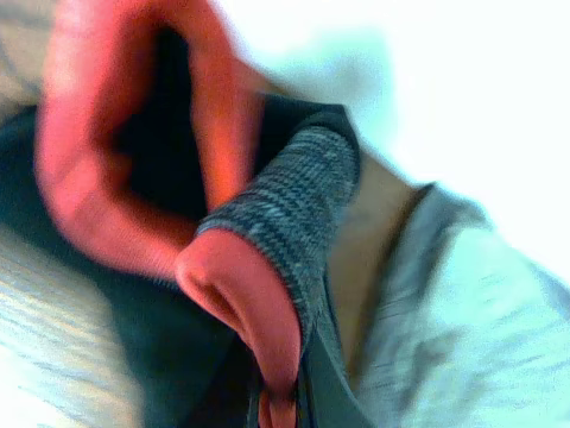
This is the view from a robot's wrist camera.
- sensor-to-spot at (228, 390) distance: 6.7 centimeters
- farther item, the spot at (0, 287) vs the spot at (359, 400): the spot at (359, 400)
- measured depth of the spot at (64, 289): 28.1 centimeters
